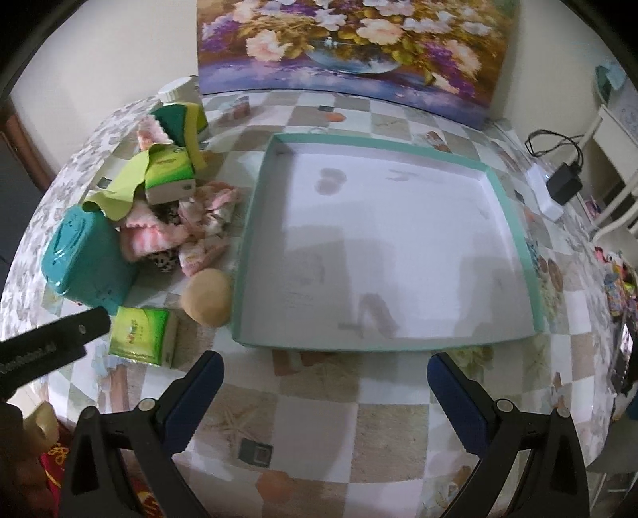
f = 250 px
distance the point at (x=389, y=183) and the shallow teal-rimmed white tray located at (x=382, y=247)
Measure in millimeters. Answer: 89 mm
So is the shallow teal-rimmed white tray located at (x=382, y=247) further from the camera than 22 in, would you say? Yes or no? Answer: no
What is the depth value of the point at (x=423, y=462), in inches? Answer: 5.7 in
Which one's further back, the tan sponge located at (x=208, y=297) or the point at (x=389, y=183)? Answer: the point at (x=389, y=183)
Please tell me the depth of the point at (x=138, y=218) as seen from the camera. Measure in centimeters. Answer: 15.6 cm
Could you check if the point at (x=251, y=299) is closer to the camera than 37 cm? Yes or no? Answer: yes
